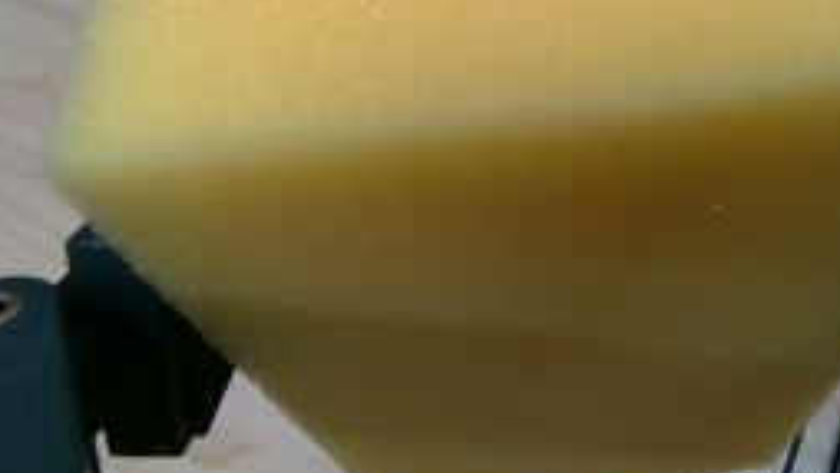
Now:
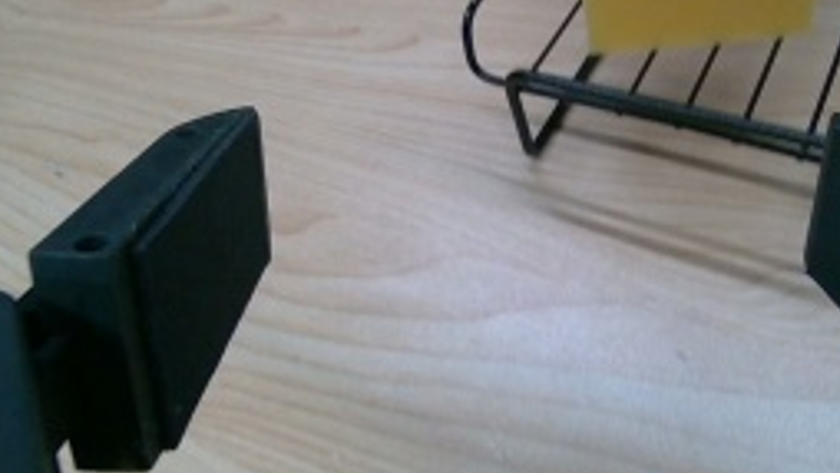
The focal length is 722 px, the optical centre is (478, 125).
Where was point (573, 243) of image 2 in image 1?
out of view
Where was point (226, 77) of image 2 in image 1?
hidden
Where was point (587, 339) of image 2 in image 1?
out of view
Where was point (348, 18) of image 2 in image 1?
hidden
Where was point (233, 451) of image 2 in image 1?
out of view
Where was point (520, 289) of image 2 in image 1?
out of view
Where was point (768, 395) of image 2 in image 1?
out of view
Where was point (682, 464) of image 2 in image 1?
out of view
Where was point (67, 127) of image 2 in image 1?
out of view
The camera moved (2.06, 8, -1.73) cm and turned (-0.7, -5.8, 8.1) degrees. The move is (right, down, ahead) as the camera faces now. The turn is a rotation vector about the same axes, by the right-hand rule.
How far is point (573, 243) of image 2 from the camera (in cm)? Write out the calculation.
Same point in image 1: out of view, so can't triangulate
Depth by eye: about 23.3 cm
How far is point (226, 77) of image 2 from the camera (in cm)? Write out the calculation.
Same point in image 1: hidden, so can't triangulate
Depth by eye: about 33.6 cm
